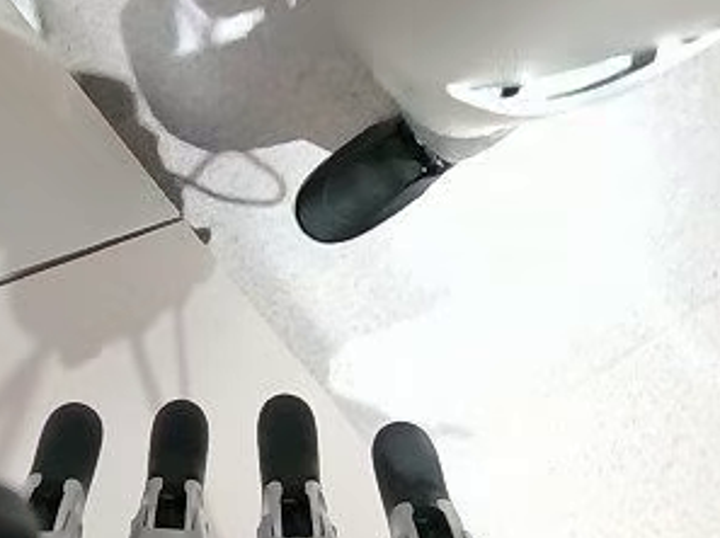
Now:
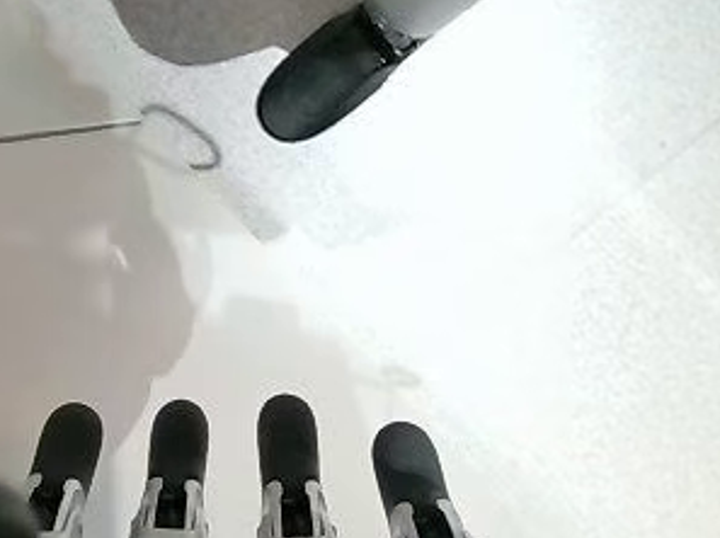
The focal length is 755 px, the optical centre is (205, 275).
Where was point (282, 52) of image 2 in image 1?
[324, 152]
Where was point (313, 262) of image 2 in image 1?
[342, 361]
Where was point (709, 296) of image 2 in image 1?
out of view
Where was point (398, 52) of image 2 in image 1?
[439, 163]
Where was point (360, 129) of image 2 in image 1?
[396, 235]
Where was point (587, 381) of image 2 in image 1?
[624, 513]
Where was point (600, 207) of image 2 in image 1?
[645, 332]
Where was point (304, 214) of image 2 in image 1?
[334, 313]
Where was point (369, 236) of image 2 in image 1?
[401, 340]
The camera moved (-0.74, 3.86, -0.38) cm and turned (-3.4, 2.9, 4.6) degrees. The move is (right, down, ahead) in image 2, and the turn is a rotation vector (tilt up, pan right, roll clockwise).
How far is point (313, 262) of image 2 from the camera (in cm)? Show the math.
In image 1: (342, 361)
Lens distortion: small
Corrected for the turn = (342, 361) rotated by (3.4, -2.9, -4.6) degrees = (307, 306)
Parallax in y = 306 - 262 = 44 px
Pixels from centre = 306 - 275 = 31 px
Depth = (focal length * move down - pixels from centre * move ahead) / parallax = (755 * 3.86 - 31 * (-0.38)) / 44 = (2914.3 - (-11.78)) / 44 = 2926.08 / 44 = 66.5 cm
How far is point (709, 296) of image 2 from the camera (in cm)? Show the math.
In image 1: out of view, so can't triangulate
Depth ~ 65.9 cm
